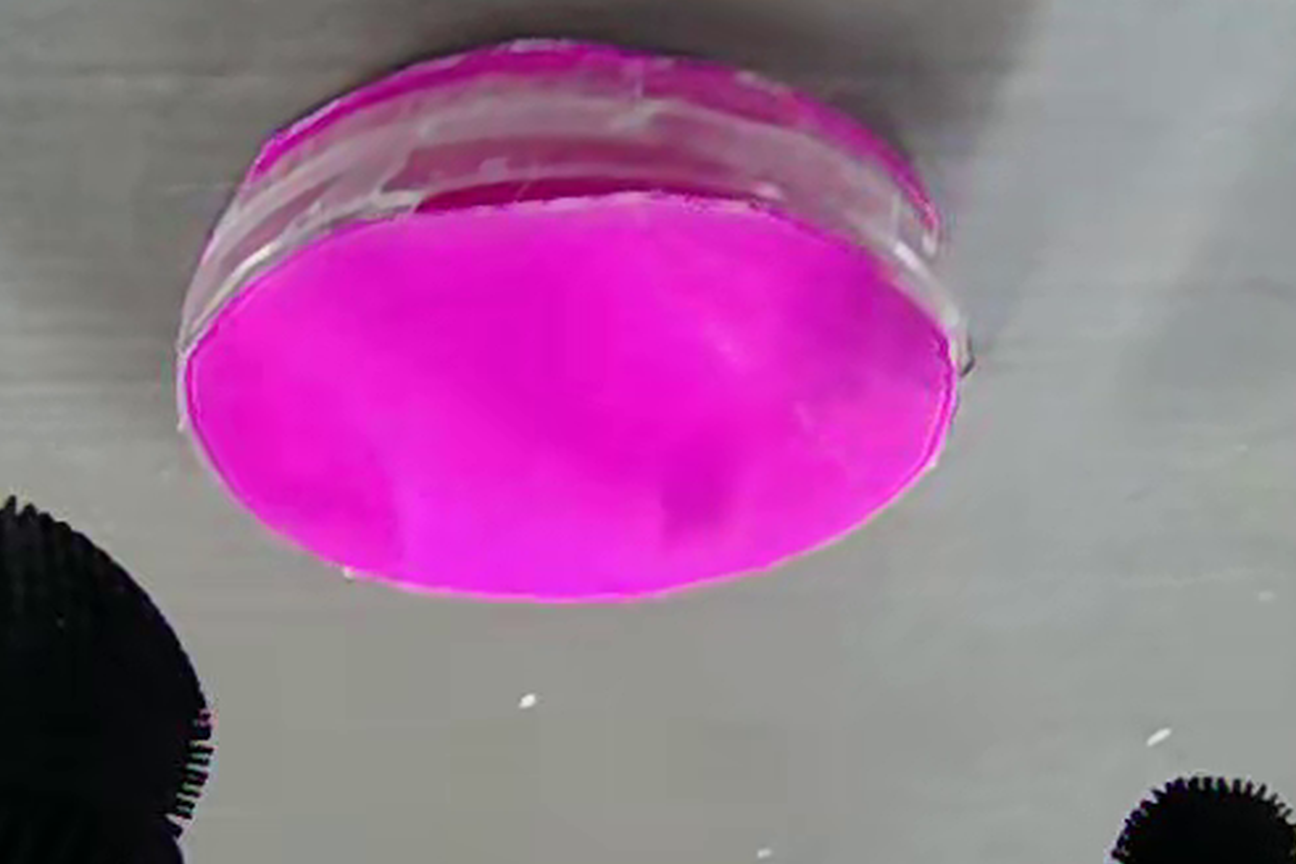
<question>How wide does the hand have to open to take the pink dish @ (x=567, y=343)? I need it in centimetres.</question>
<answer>8.4 cm</answer>
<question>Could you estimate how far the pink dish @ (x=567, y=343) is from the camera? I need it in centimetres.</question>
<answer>15.6 cm</answer>
